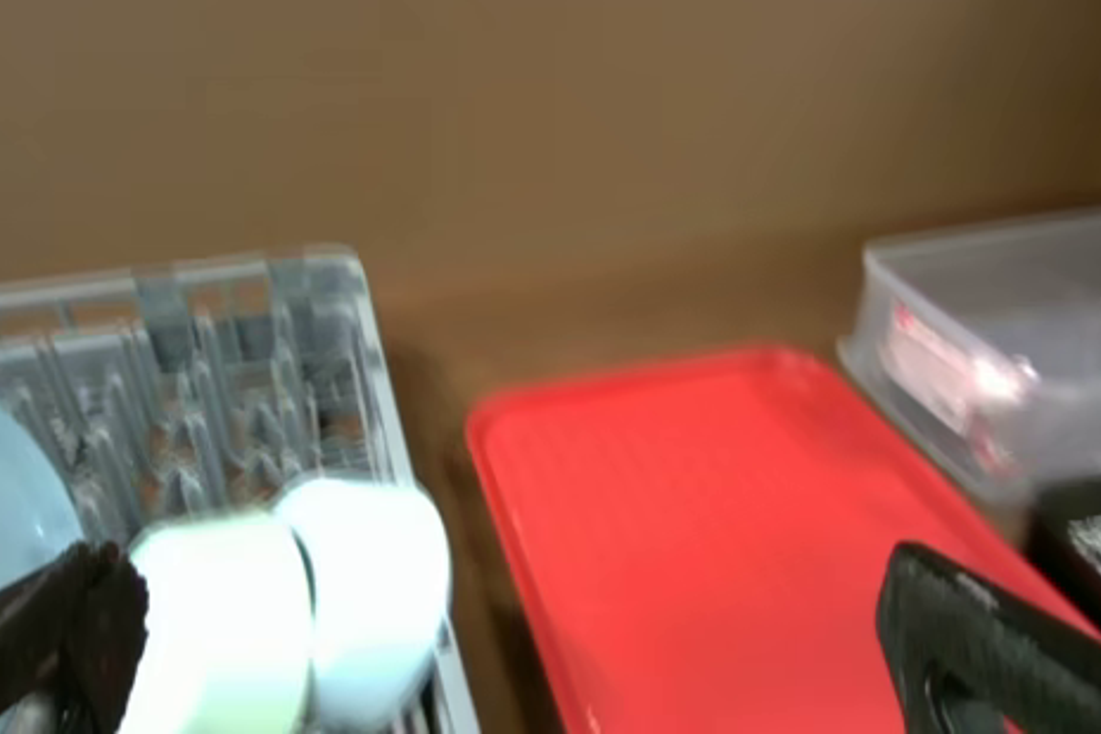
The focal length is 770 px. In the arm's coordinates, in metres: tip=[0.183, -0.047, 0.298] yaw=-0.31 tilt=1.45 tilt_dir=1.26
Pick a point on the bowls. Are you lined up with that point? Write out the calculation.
Bowls: pixel (228, 616)
Spot straight below the gripper: below the picture
Gap right in the picture ≈ -0.107 m
Gap up in the picture ≈ 0.122 m
Picture right, in the arm's axes = (cos(yaw), sin(yaw)) = (cos(-0.31), sin(-0.31)) = (0.952, -0.305)
Picture up, in the arm's axes = (-sin(yaw), cos(yaw)) = (0.305, 0.952)
Move = gap right × picture right + gap up × picture up = -0.107 × (0.952, -0.305) + 0.122 × (0.305, 0.952) = (-0.065, 0.149) m
Goal = tip + move = (0.183, -0.047) + (-0.065, 0.149) = (0.118, 0.102) m
Length of the move = √((-0.065)² + 0.149²) = 0.163 m
Lined up (within 0.02 m)? 0.163 ≥ 0.02, so no
